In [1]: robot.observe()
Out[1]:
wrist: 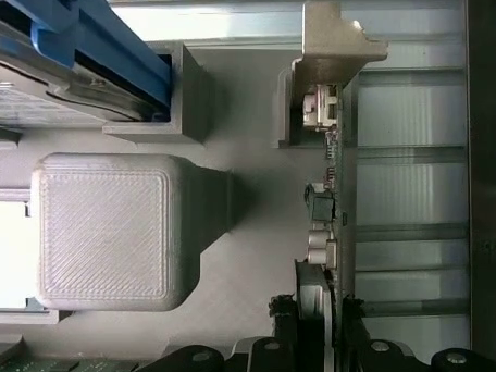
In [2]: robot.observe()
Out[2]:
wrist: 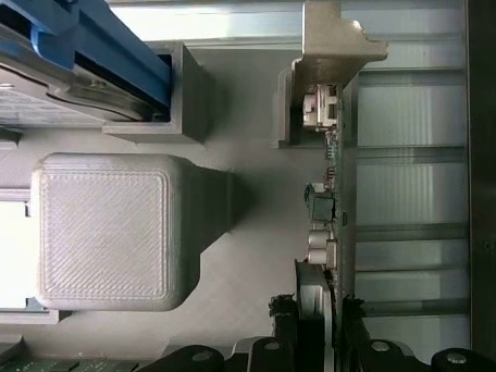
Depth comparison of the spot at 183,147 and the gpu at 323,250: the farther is the spot at 183,147.
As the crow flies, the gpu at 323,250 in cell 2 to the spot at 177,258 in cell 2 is 0.08 metres.
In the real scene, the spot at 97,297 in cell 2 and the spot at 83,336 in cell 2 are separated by 0.17 metres, point to point.
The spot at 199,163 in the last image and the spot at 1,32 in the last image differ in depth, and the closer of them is the spot at 1,32 in the last image.
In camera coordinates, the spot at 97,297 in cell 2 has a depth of 0.08 metres.
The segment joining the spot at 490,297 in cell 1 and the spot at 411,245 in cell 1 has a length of 0.04 metres.
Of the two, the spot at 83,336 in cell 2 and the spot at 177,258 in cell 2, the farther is the spot at 83,336 in cell 2.
